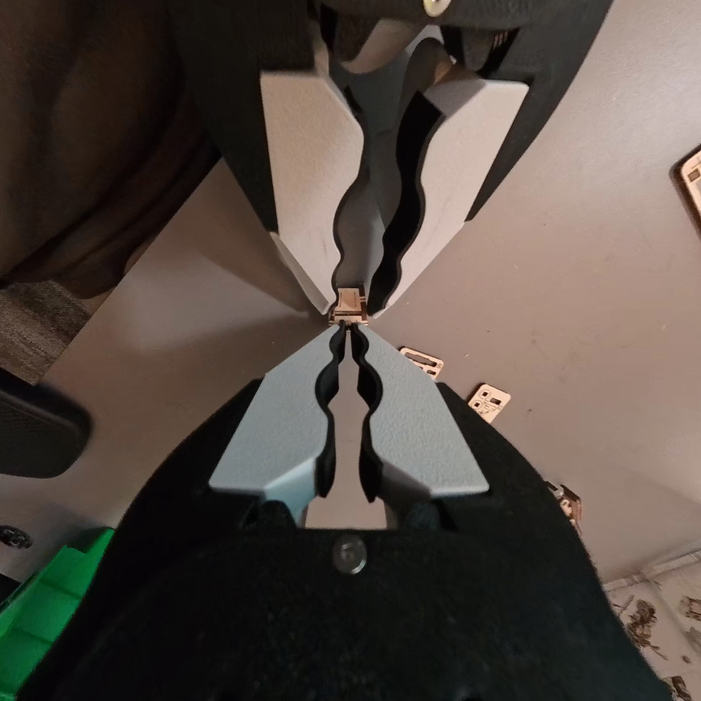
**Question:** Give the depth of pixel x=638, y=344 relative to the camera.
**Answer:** 6.8in

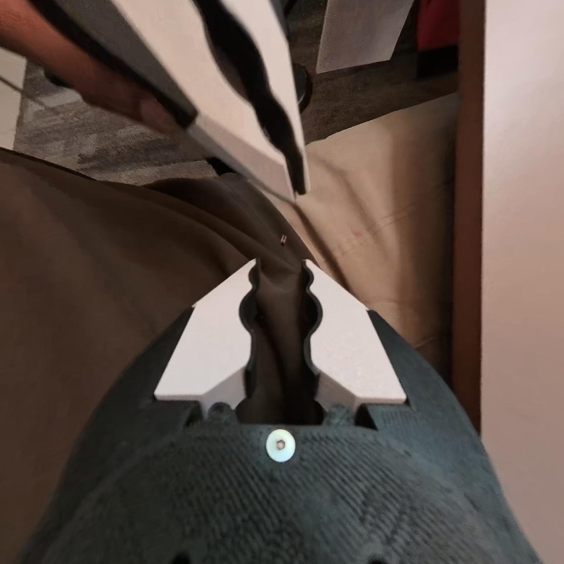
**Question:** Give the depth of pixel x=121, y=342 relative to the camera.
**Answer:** 4.6in

